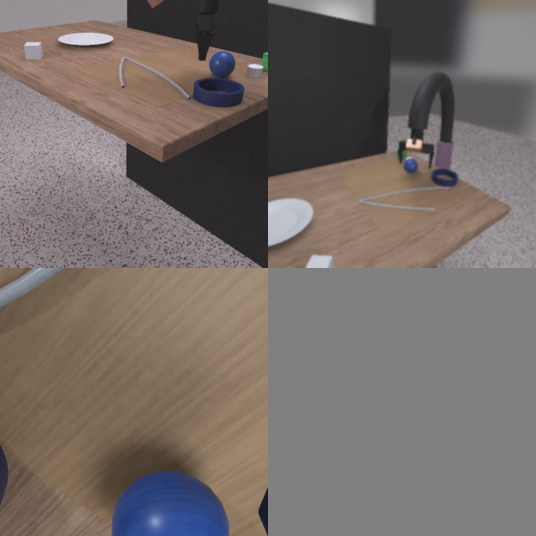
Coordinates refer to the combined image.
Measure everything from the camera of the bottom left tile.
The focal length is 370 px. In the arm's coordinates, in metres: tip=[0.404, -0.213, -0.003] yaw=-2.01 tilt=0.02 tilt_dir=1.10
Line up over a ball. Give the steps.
Ball: at (170, 530)
Spot straight below the gripper: (122, 415)
Offset right in the image ≈ 0.021 m
Offset up in the image ≈ -0.026 m
Image right, in the arm's axes = (cos(yaw), sin(yaw)) = (cos(-2.01), sin(-2.01)) = (-0.425, -0.905)
Image up, in the arm's axes = (-sin(yaw), cos(yaw)) = (0.905, -0.425)
Move = offset right * image right + offset up * image up = 0.021 * (-0.425, -0.905) + (-0.026) * (0.905, -0.425) = (-0.032, -0.008) m
Goal = tip + move = (0.404, -0.213) + (-0.032, -0.008) = (0.372, -0.221) m
Distance to move = sqrt((-0.032)^2 + (-0.008)^2) = 0.033 m
Lined up before the move (within 0.02 m)? 0.033 >= 0.02, so no
